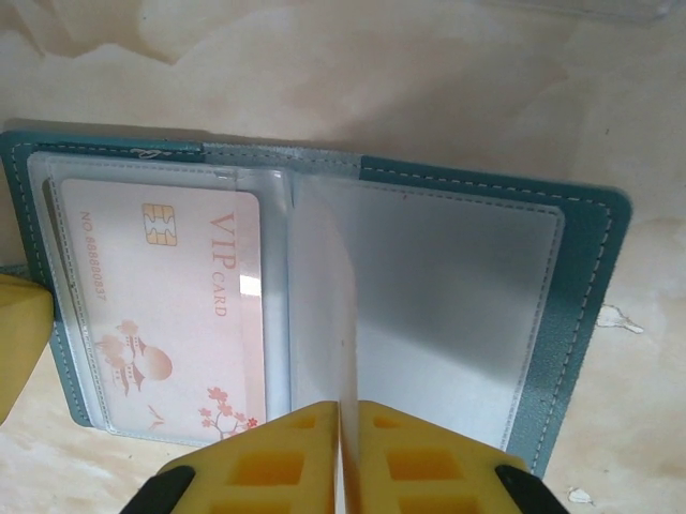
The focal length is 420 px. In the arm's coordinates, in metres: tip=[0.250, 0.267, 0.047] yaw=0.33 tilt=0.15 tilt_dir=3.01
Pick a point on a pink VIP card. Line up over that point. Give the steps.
Pink VIP card: pixel (162, 311)
Going straight down, the gripper lands at: (360, 333)
Gap right in the image ≈ -0.059 m
Gap up in the image ≈ 0.007 m
Image right, in the arm's axes = (cos(yaw), sin(yaw)) = (cos(0.33), sin(0.33)) = (0.946, 0.324)
Image up, in the arm's axes = (-sin(yaw), cos(yaw)) = (-0.324, 0.946)
Move = gap right · image right + gap up · image up = -0.059 · (0.946, 0.324) + 0.007 · (-0.324, 0.946) = (-0.058, -0.012) m
Target = tip + move = (0.250, 0.267) + (-0.058, -0.012) = (0.192, 0.255) m
Length of the move = √((-0.058)² + (-0.012)²) = 0.059 m
Lined up already (within 0.02 m)? 0.059 ≥ 0.02, so no
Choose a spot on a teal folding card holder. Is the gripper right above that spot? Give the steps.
Teal folding card holder: pixel (584, 305)
Going straight down, the gripper lands at: (360, 333)
Gap right in the image ≈ 0.063 m
Gap up in the image ≈ 0.011 m
Image right, in the arm's axes = (cos(yaw), sin(yaw)) = (cos(0.33), sin(0.33)) = (0.946, 0.324)
Image up, in the arm's axes = (-sin(yaw), cos(yaw)) = (-0.324, 0.946)
Move = gap right · image right + gap up · image up = 0.063 · (0.946, 0.324) + 0.011 · (-0.324, 0.946) = (0.056, 0.031) m
Target = tip + move = (0.250, 0.267) + (0.056, 0.031) = (0.306, 0.298) m
Length of the move = √(0.056² + 0.031²) = 0.064 m
Lined up (within 0.02 m)? 0.064 ≥ 0.02, so no
